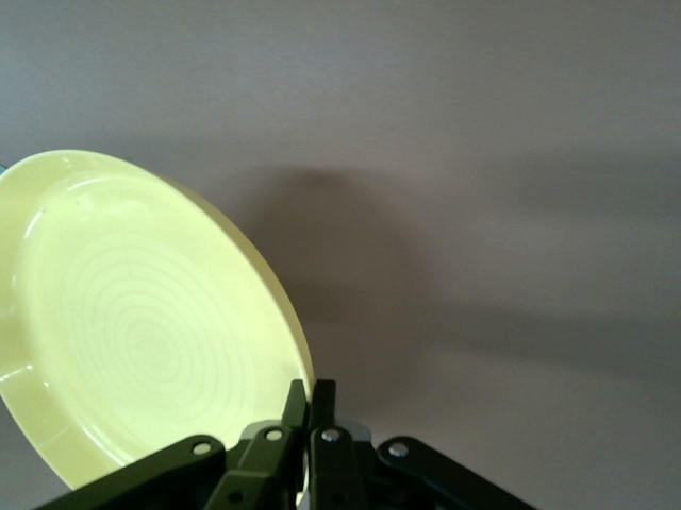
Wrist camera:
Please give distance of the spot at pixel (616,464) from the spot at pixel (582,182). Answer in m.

about 0.180 m

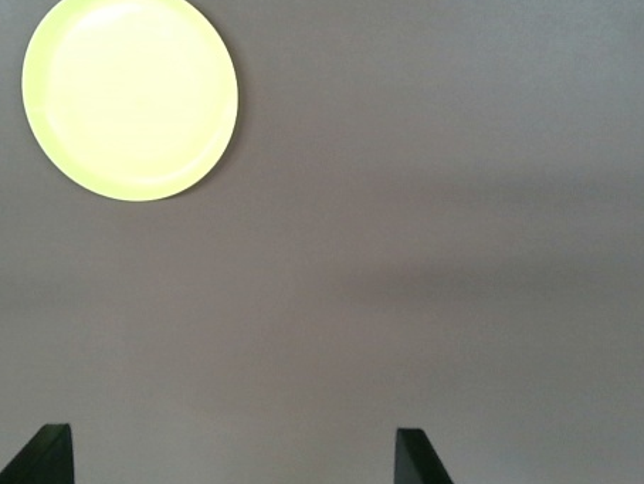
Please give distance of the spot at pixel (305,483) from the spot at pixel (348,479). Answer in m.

about 0.048 m

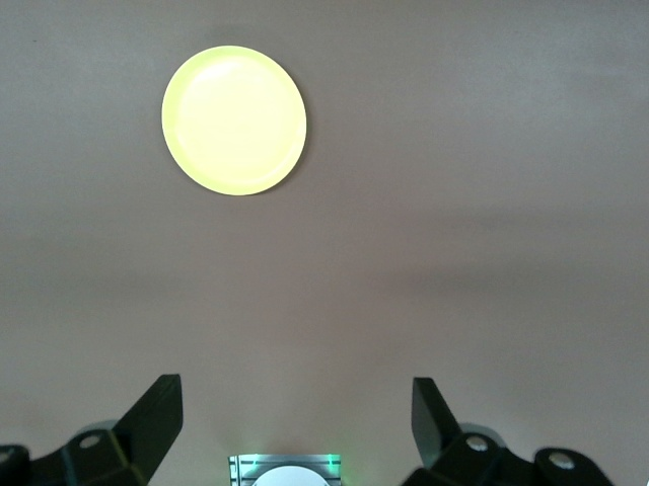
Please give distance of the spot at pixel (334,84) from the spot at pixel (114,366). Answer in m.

about 0.542 m

